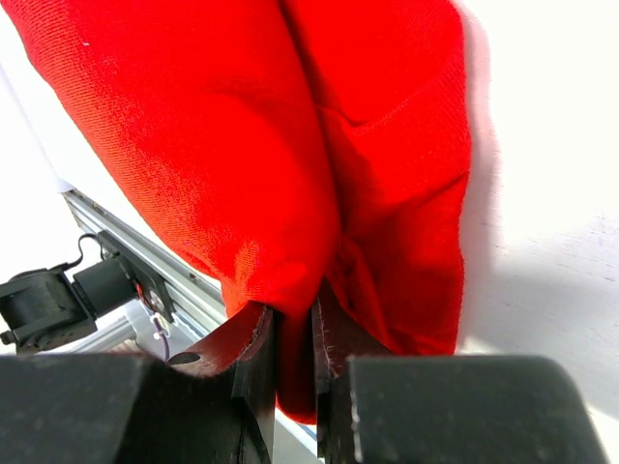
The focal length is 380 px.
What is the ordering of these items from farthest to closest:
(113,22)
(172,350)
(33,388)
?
(172,350)
(113,22)
(33,388)

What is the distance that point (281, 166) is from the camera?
107 millimetres

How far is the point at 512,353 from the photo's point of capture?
12.0 cm

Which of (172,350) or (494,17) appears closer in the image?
(494,17)

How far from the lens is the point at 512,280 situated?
0.109 meters

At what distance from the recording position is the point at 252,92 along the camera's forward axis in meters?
0.102

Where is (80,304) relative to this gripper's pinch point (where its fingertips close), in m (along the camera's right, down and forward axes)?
(-0.264, 0.063, 0.293)

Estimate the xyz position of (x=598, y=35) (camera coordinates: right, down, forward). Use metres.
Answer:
(0.054, -0.038, 0.072)

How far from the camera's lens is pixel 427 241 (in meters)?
0.114

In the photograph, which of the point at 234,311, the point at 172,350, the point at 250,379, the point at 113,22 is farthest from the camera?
the point at 172,350

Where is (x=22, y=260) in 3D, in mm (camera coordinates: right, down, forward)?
(-500, 45, 654)

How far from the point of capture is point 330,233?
11.6 cm

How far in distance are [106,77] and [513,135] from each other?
0.100m

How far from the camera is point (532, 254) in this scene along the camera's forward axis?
0.101 m

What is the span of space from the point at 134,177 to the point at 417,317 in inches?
3.94

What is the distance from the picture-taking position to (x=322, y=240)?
11.4 cm

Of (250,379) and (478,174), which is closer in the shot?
(250,379)

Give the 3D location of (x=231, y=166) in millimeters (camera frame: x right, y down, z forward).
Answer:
(-22, -18, 103)

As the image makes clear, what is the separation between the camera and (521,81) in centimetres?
8.4

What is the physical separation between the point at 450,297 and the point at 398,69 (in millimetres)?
71

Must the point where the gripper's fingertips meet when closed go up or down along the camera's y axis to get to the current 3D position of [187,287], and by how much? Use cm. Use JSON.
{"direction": "down", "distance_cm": 3.0}

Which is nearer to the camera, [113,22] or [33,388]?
[33,388]

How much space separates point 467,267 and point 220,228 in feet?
0.247

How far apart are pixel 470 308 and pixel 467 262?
0.058ft

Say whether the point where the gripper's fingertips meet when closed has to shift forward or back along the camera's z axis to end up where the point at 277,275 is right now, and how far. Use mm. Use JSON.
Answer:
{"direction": "back", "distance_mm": 41}

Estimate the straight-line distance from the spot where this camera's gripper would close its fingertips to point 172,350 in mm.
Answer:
454

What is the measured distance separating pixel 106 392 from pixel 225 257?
3.16 inches
